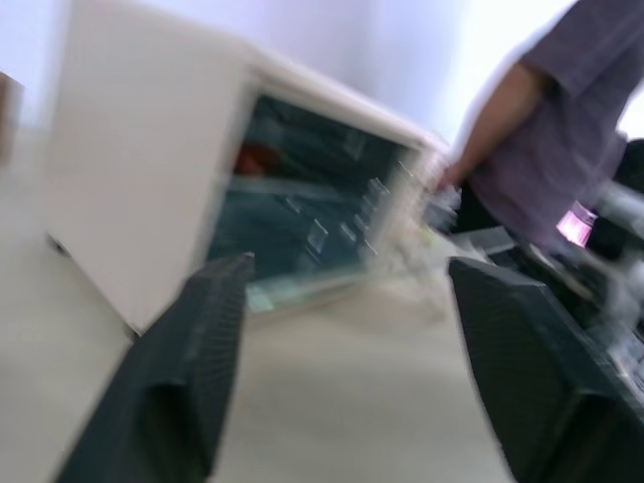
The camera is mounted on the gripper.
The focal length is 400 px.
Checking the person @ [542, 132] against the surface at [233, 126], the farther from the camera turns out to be the person @ [542, 132].
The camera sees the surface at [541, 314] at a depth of 7 centimeters.
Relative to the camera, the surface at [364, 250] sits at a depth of 46 centimeters.
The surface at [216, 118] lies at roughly 20 centimeters from the camera.
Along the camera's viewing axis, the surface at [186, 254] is 22 centimeters out.
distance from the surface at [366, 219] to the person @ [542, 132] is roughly 72 centimeters
